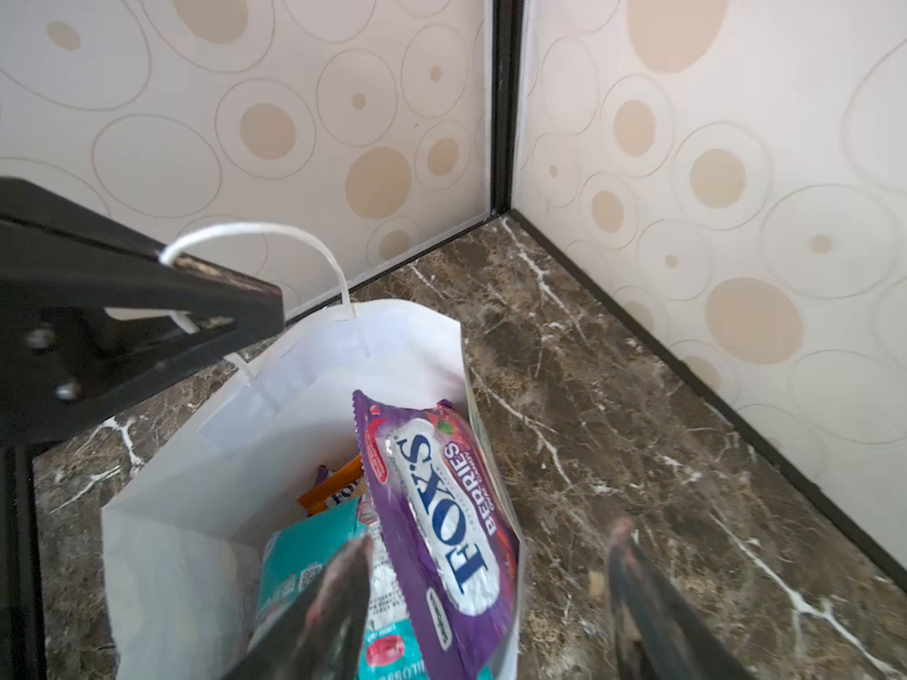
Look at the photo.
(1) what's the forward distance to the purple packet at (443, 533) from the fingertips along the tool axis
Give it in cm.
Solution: I'd say 6.8 cm.
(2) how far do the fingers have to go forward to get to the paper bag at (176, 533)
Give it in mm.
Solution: 75 mm forward.
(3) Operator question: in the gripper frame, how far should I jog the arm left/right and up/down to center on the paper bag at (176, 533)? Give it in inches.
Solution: Aligning the claw with the paper bag at (176, 533) in the gripper frame takes 6.5 in left and 3.5 in down.
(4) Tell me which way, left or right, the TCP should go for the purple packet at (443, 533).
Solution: Left, as far as I can tell.
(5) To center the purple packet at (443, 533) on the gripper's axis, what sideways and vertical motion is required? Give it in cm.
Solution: To center the purple packet at (443, 533) on the tool axis, the gripper moves 2.2 cm left and 7.8 cm down.
